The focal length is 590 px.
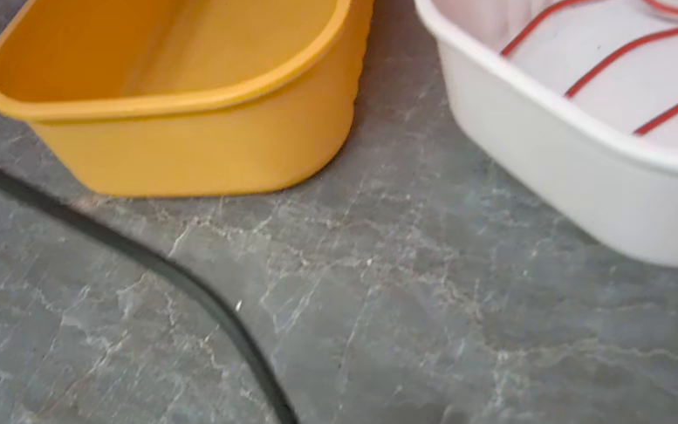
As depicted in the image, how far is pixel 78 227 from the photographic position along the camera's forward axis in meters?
0.276

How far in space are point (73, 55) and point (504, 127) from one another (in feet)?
0.730

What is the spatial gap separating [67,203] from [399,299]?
175 mm

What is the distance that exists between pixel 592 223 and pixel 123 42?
0.892 feet

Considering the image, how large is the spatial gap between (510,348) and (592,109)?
11.3 centimetres

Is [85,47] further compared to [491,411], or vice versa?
[85,47]

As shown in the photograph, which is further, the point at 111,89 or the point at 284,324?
the point at 111,89

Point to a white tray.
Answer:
[620, 198]

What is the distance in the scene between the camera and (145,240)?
269 millimetres

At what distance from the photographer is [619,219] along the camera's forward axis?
18.9cm

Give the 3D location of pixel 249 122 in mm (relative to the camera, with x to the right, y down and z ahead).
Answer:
(-33, -32, 224)

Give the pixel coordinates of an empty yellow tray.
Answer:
[186, 145]

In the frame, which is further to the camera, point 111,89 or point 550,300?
point 111,89

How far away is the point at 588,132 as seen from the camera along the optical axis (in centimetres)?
16.6

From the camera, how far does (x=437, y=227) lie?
0.781ft

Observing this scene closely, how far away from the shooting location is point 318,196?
10.31 inches

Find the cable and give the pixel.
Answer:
(241, 344)

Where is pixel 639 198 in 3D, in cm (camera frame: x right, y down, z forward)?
(9.0, -0.4, 17.4)

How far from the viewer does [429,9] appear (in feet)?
0.710

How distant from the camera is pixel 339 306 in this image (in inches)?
8.87
